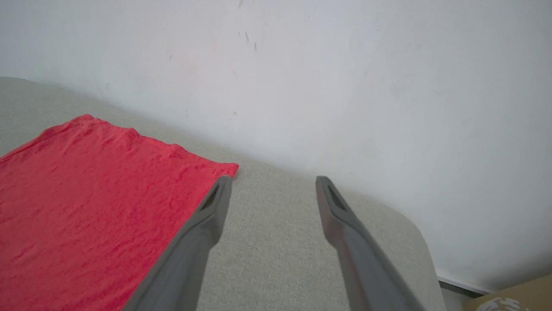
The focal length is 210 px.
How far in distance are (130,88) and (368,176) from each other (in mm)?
632

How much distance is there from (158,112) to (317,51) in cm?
43.0

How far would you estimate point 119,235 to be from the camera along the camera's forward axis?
271mm

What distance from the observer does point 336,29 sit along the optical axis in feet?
1.12

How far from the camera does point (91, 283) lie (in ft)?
0.75

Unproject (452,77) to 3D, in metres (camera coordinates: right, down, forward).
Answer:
(0.292, -0.129, 0.339)

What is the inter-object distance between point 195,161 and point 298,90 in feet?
0.80

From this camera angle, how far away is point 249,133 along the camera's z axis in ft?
1.71

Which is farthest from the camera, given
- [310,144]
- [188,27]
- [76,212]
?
[310,144]

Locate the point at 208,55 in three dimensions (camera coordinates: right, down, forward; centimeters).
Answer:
(-13.4, -19.8, 42.1)

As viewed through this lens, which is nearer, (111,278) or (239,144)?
(111,278)

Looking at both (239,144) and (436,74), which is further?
(239,144)

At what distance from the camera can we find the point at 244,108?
1.572ft

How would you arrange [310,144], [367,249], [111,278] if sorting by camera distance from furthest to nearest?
[310,144], [111,278], [367,249]

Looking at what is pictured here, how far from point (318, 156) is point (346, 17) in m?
0.29

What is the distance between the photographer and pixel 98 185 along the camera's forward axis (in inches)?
12.56

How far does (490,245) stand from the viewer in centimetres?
52.8

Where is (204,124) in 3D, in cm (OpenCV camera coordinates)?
(-17.9, -7.7, 54.0)

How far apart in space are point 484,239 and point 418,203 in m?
0.21

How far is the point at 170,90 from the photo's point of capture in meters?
0.50

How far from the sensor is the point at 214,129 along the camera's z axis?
541 mm

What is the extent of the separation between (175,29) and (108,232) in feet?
1.21
